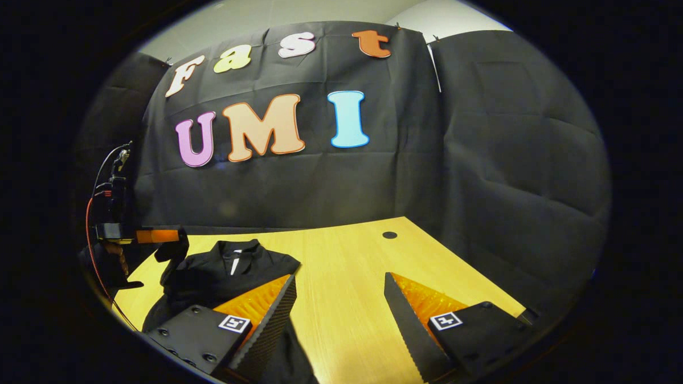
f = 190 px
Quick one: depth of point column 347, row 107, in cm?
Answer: It's about 76.0 centimeters away.
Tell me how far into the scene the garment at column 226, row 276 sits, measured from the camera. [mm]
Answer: Roughly 389 millimeters from the viewpoint.
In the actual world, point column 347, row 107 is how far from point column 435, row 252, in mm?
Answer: Roughly 727 millimeters in a straight line.
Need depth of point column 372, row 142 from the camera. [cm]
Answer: That's 79.9 centimeters.
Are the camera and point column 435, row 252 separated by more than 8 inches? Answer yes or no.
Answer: Yes.
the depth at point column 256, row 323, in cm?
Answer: Around 6.6 centimeters.
